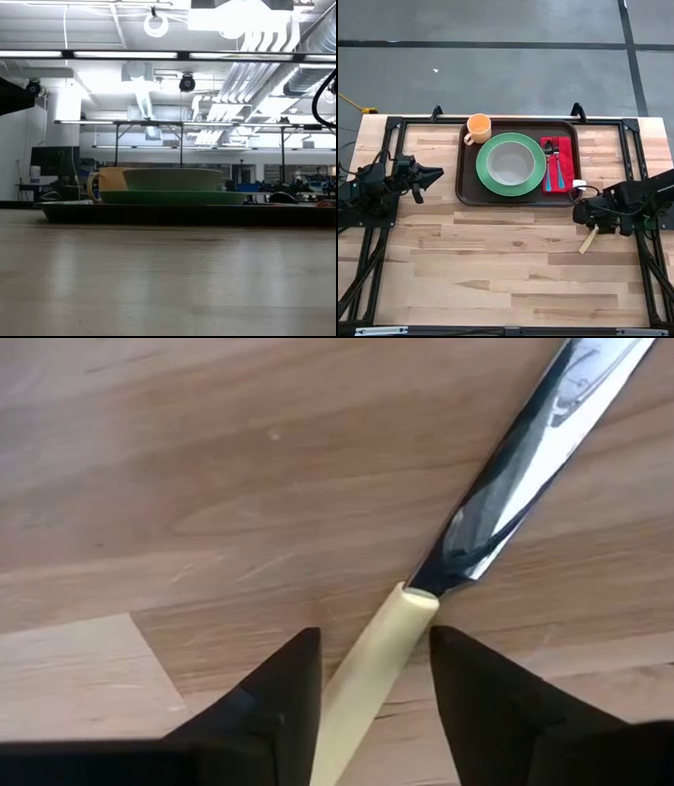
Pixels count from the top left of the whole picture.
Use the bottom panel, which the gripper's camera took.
[request] up or down in the cam view to aim at the knife @ [511, 477]
Reply in plain English.
[reply] Move up in the image.
[request] Camera view: the knife @ [511, 477] left or right of the gripper? Reply in plain English.
[reply] Should be right.
